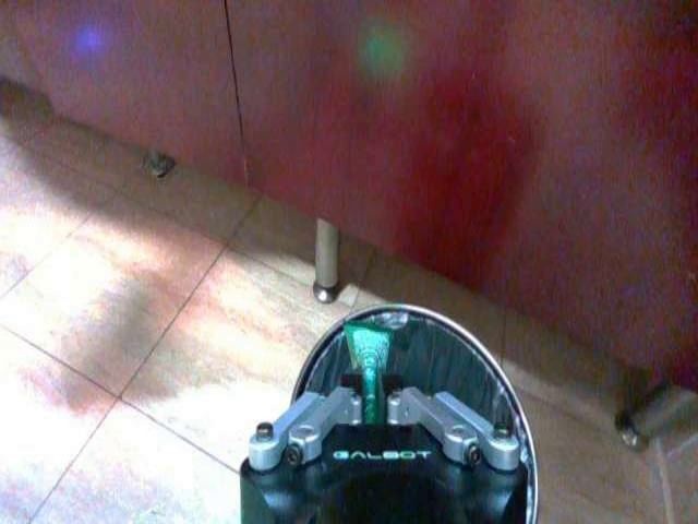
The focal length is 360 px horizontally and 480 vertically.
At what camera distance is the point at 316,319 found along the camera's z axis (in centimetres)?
69.5

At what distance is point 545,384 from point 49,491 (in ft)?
2.69

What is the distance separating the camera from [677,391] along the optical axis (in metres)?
0.54

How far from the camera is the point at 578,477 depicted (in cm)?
58.4

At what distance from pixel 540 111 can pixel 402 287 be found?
424 mm

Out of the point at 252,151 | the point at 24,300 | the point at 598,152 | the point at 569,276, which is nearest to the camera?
the point at 598,152

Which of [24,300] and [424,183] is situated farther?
[24,300]

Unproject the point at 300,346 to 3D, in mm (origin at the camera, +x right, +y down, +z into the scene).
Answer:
(-95, 107, 662)

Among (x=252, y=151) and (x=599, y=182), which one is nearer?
(x=599, y=182)

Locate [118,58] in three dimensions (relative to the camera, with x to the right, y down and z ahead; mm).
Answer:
(-367, -250, 554)

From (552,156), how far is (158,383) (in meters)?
0.64

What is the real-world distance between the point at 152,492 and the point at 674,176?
71.1 centimetres

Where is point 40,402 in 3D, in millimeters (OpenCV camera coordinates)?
(-501, 160, 570)

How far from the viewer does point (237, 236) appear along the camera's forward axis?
78.8 centimetres

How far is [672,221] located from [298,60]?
0.44m

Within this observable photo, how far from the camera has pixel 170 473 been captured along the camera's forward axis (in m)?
0.53

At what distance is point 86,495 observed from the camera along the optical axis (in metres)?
0.51

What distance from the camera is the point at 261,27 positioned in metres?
0.44

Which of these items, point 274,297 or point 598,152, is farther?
point 274,297

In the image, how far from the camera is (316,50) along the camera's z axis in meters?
0.42

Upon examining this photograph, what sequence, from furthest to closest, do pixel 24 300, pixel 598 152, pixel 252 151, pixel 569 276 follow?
pixel 24 300
pixel 252 151
pixel 569 276
pixel 598 152

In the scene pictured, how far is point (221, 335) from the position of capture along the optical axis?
66.0cm

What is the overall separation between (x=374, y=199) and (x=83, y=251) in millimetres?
633
